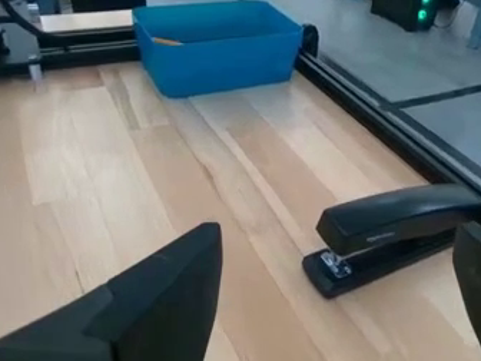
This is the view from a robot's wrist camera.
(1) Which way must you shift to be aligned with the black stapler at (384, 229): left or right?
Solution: right
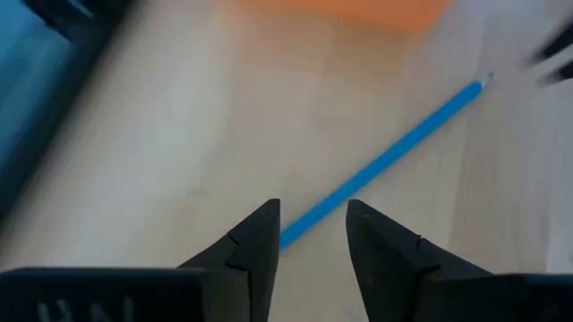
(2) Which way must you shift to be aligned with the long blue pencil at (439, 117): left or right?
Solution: right
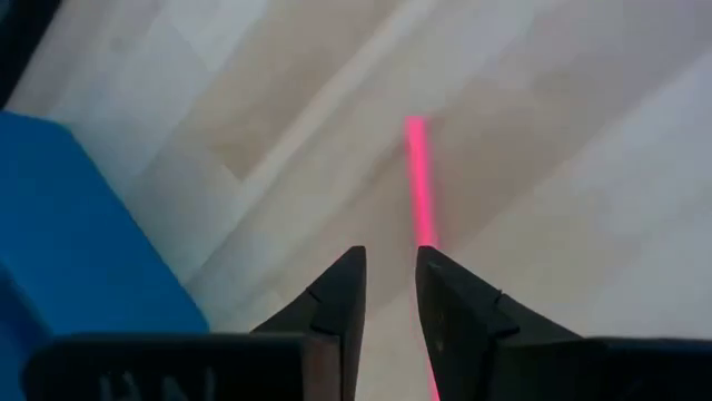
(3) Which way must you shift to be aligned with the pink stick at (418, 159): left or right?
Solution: right
